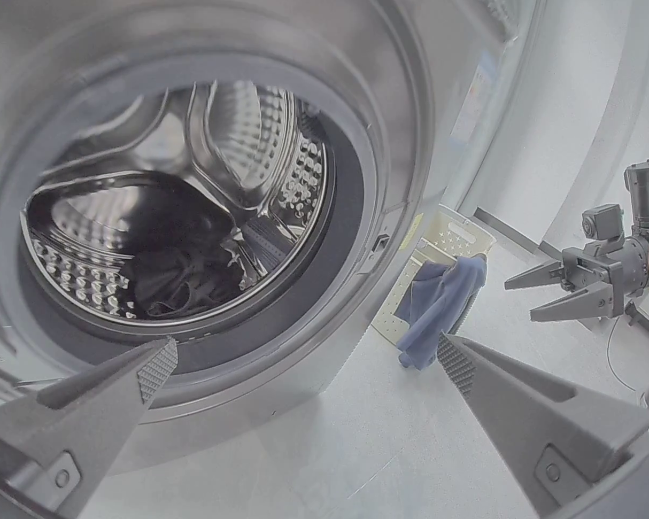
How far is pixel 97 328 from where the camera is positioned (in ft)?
0.751

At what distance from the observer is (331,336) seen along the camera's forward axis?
0.424 metres

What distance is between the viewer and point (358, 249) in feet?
1.021

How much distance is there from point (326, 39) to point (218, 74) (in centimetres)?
7.3

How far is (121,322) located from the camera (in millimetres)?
260

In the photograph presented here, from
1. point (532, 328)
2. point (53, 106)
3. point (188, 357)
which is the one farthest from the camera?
point (532, 328)

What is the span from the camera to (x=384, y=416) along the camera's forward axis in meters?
0.657

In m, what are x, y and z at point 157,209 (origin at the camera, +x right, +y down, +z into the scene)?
(-0.288, -0.078, 0.424)

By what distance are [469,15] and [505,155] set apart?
2.233 metres

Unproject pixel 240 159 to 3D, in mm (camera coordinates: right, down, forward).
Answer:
(-157, -185, 480)

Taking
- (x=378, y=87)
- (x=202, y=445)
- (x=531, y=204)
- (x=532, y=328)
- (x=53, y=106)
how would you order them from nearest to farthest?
(x=53, y=106), (x=378, y=87), (x=202, y=445), (x=532, y=328), (x=531, y=204)

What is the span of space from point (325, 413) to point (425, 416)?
0.898 ft

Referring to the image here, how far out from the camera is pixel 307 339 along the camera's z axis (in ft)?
1.275

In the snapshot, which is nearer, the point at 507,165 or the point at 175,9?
the point at 175,9

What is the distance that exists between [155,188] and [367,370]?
679 millimetres

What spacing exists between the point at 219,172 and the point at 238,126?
90 millimetres

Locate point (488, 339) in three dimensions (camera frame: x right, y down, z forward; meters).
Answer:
(0.635, 0.333, 1.010)

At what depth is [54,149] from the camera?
0.272 feet

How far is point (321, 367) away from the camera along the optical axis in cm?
50.3

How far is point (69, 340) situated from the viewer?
0.573ft

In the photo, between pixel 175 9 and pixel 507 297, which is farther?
pixel 507 297

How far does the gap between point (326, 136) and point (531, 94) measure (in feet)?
7.652

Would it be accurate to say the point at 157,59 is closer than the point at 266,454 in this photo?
Yes
